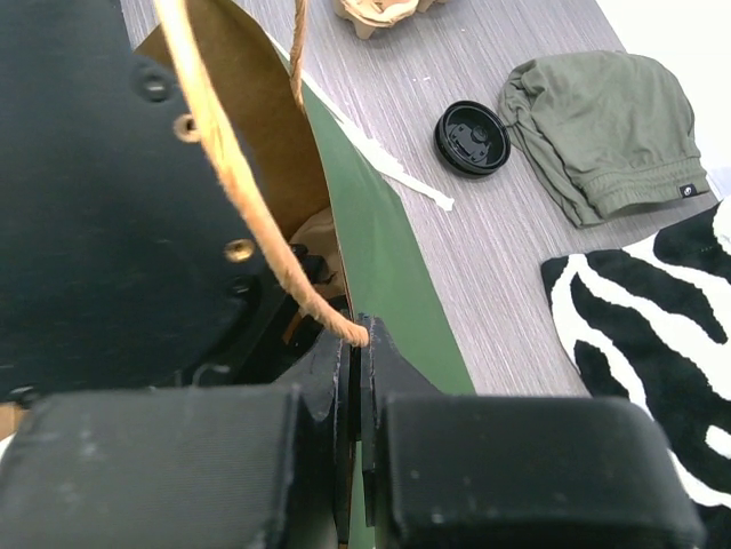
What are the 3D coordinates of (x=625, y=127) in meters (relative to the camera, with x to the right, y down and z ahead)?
(0.331, -0.188, 0.568)

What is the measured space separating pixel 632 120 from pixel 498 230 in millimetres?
251

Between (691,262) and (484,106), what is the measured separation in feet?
0.887

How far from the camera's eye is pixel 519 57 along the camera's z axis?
62.1 centimetres

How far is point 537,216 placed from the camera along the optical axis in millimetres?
526

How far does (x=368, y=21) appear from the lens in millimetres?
513

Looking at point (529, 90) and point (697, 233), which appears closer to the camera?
point (697, 233)

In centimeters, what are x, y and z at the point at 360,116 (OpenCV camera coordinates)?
(-0.8, -18.2, 51.6)

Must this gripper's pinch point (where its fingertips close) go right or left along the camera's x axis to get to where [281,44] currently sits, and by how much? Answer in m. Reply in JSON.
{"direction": "left", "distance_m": 0.099}

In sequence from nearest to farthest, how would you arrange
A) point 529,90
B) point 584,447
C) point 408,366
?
point 584,447, point 408,366, point 529,90

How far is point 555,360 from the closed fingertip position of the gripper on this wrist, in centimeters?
37.9

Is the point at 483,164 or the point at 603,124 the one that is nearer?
the point at 483,164

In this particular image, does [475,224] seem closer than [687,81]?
Yes

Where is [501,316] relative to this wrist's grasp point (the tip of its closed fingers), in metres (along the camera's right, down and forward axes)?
(0.144, 0.026, 0.318)

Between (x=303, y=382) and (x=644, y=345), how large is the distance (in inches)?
17.46

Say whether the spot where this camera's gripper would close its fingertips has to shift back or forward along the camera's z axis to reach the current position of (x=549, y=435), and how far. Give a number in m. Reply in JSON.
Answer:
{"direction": "back", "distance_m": 0.117}

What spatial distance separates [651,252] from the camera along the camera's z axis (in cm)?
45.6

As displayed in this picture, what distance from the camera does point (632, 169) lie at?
542 millimetres

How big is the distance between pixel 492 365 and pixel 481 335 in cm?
3.1

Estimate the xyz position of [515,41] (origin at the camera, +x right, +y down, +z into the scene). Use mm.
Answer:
(212, -331, 632)

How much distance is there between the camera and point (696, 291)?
406mm

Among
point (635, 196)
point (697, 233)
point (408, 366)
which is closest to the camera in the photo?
point (408, 366)

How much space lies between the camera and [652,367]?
1.383ft

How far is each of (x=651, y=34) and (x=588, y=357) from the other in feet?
1.703

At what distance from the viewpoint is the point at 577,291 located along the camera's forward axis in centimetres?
48.1

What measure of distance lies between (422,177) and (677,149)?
33.8 centimetres

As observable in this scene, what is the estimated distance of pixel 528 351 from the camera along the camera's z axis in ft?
1.508
